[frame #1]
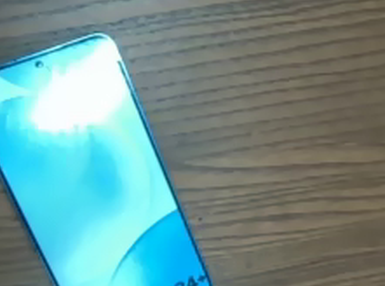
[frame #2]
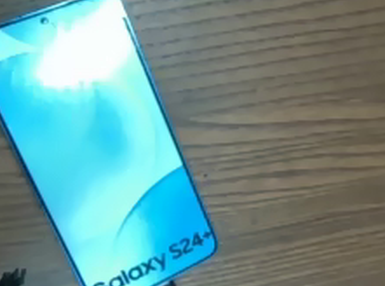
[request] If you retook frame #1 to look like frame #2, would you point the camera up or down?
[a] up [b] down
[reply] [b] down
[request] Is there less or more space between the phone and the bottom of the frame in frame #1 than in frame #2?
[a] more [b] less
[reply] [b] less
